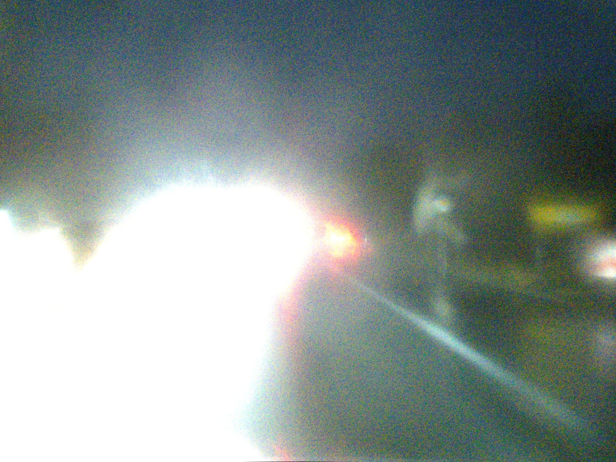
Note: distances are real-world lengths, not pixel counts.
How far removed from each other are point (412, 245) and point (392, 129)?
4.91 metres

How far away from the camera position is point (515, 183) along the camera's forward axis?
1871 cm

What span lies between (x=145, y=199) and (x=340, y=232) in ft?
130

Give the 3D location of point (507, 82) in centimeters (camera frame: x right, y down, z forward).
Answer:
(587, -416, 1844)

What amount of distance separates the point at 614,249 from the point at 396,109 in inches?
586

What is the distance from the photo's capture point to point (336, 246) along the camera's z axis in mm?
50810

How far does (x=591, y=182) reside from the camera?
18.4 m

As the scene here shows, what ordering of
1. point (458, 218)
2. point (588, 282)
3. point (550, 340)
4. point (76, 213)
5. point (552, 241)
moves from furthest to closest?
point (458, 218), point (552, 241), point (550, 340), point (588, 282), point (76, 213)

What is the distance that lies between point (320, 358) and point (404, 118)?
21.0 m

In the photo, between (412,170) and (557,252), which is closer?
(557,252)

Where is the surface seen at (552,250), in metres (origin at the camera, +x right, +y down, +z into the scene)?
(7.26, 0.55, 18.64)

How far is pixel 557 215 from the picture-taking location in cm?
1851

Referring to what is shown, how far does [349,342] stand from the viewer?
8569 mm

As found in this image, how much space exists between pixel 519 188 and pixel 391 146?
365 inches

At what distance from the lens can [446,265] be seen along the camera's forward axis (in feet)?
89.1

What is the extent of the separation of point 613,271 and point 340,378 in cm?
915

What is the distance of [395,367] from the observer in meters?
7.08

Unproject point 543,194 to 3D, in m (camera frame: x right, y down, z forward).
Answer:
(6.98, -1.03, 18.61)

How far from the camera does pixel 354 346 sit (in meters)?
8.03

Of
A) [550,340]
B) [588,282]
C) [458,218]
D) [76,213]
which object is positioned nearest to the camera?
[76,213]

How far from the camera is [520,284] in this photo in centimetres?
1867

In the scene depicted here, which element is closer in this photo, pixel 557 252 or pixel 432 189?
pixel 557 252
